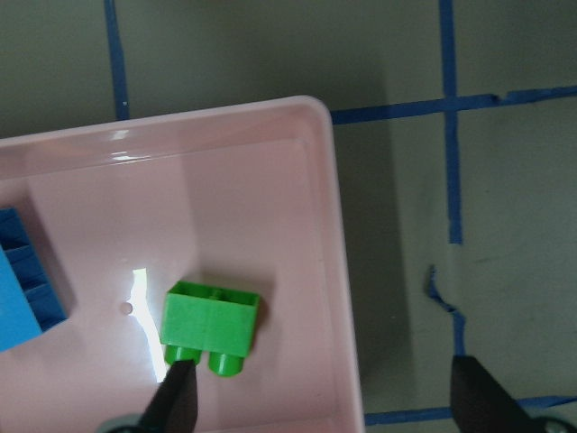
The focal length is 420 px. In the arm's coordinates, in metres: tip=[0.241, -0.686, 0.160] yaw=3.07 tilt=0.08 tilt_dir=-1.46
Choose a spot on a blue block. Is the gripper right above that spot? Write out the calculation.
Blue block: at (31, 308)
Where the gripper would land: (310, 285)
Error right in the picture ≈ -0.194 m
Error up in the picture ≈ -0.005 m
Picture right, in the arm's axes = (cos(yaw), sin(yaw)) = (cos(3.07), sin(3.07)) = (-0.997, 0.072)
Picture up, in the arm's axes = (-sin(yaw), cos(yaw)) = (-0.072, -0.997)
Move = error right × picture right + error up × picture up = -0.194 × (-0.997, 0.072) + (-0.005) × (-0.072, -0.997) = (0.194, -0.009) m
Target = tip + move = (0.241, -0.686) + (0.194, -0.009) = (0.435, -0.695) m
Distance to move = √(0.194² + (-0.009)²) = 0.194 m
Lined up (within 0.02 m)? 0.194 ≥ 0.02, so no
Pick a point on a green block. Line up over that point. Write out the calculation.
Green block: at (205, 319)
Where the gripper would land: (310, 285)
Error right in the picture ≈ -0.074 m
Error up in the picture ≈ -0.015 m
Picture right, in the arm's axes = (cos(yaw), sin(yaw)) = (cos(3.07), sin(3.07)) = (-0.997, 0.072)
Picture up, in the arm's axes = (-sin(yaw), cos(yaw)) = (-0.072, -0.997)
Move = error right × picture right + error up × picture up = -0.074 × (-0.997, 0.072) + (-0.015) × (-0.072, -0.997) = (0.075, 0.010) m
Target = tip + move = (0.241, -0.686) + (0.075, 0.010) = (0.316, -0.676) m
Distance to move = √(0.075² + 0.010²) = 0.076 m
Lined up before the move (within 0.02 m)? 0.076 ≥ 0.02, so no
